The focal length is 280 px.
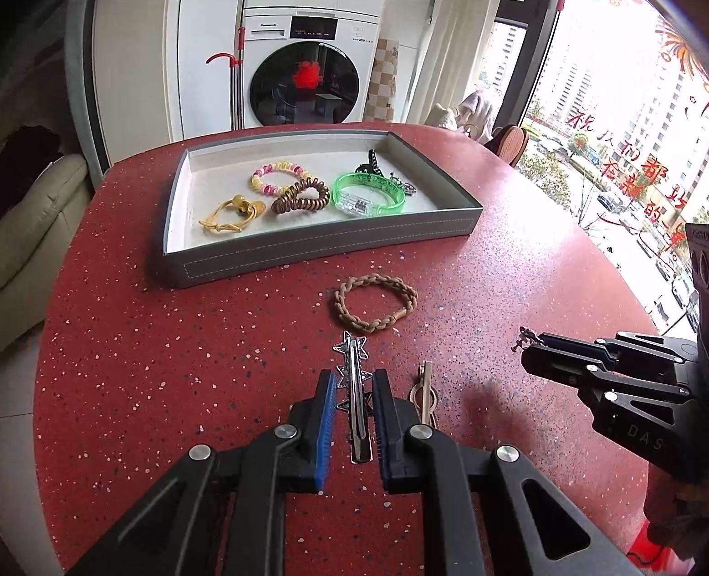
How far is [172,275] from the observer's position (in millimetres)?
173

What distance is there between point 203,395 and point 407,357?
132mm

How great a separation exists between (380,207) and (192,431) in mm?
232

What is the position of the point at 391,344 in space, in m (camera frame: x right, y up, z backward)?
(0.025, -0.038, -0.184)

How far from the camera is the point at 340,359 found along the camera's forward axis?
17.1 centimetres

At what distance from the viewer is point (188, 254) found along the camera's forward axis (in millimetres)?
166

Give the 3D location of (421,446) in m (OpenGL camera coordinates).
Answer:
(0.019, -0.044, -0.068)

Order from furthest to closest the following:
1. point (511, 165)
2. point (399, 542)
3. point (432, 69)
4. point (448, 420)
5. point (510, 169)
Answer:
1. point (432, 69)
2. point (511, 165)
3. point (510, 169)
4. point (448, 420)
5. point (399, 542)

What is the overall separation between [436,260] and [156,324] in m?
0.24

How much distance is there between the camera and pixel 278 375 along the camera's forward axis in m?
0.16

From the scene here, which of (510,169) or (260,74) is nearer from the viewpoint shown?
(510,169)

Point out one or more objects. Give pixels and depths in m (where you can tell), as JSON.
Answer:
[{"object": "silver star hair clip", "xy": [353, 377], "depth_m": 0.120}, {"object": "grey tray", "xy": [306, 254], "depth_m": 0.216}, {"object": "braided beige bracelet", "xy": [375, 303]}, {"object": "sofa", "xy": [28, 222]}, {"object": "washing machine", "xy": [306, 72], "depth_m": 0.940}, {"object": "green bangle", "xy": [368, 195]}]

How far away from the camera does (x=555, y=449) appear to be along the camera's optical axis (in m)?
0.14

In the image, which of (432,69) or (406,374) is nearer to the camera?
(406,374)

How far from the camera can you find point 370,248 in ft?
0.79

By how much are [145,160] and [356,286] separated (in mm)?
424

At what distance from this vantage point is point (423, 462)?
0.07m

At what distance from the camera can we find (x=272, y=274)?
0.685 ft
